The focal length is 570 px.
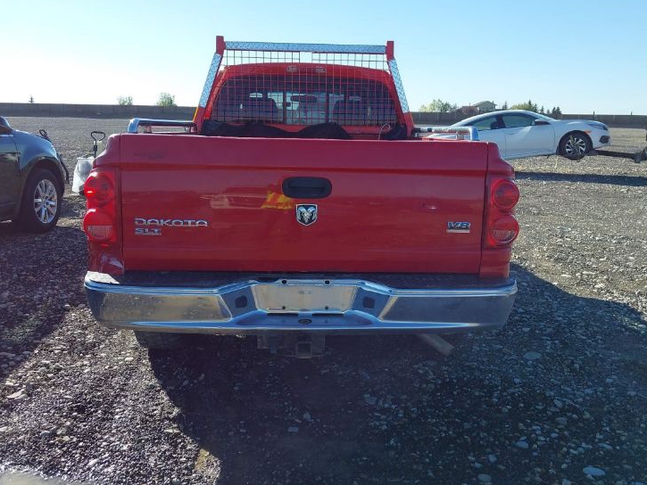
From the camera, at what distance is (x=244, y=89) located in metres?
5.38

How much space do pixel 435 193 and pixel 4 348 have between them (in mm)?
3012

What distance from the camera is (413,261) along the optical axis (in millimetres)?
3048

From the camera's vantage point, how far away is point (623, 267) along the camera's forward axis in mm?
6069

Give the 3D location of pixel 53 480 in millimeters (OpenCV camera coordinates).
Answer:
(-1218, 1075, 2629)

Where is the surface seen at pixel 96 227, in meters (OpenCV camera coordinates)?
(-1.16, -0.08, 2.95)

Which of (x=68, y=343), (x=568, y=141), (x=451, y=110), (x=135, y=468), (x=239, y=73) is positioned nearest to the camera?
(x=135, y=468)

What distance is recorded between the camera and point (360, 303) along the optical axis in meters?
2.92

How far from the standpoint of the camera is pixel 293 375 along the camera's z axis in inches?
145

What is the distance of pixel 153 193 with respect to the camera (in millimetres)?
2912

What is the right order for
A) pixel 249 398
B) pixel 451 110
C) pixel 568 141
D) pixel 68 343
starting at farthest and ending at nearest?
pixel 451 110 > pixel 568 141 > pixel 68 343 > pixel 249 398

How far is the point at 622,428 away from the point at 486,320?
3.13ft

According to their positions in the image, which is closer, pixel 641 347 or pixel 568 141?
pixel 641 347

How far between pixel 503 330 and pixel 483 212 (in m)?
1.66

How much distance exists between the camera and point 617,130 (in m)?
32.8

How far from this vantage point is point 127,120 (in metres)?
32.8

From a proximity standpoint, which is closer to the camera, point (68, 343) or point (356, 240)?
point (356, 240)

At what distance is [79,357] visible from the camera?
3.81 meters

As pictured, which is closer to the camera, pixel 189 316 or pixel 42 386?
pixel 189 316

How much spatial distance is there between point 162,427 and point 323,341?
957mm

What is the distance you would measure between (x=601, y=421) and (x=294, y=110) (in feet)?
11.9

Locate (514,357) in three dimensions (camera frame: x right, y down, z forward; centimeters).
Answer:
(130, 79, 389)

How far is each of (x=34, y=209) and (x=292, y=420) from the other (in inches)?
194
